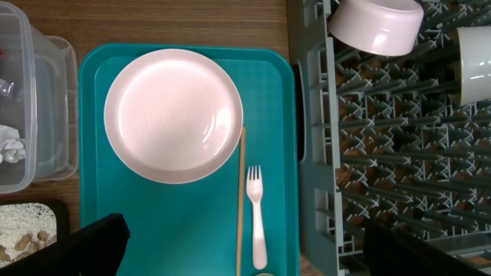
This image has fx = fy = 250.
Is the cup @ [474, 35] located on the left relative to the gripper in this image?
Nope
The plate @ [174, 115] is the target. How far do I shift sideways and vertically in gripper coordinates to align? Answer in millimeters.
Left by 103 mm and down by 56 mm
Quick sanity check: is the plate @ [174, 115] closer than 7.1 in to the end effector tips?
Nope
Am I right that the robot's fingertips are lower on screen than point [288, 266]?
Nope
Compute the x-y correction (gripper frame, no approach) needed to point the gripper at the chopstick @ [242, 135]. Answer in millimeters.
Left by 5 mm and down by 88 mm
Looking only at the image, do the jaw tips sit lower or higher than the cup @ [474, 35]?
Lower
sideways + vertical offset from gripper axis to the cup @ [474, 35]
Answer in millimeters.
Right by 309 mm and up by 50 mm
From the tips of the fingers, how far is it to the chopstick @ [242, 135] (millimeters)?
283 mm
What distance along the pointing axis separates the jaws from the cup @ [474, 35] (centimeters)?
29.2 cm
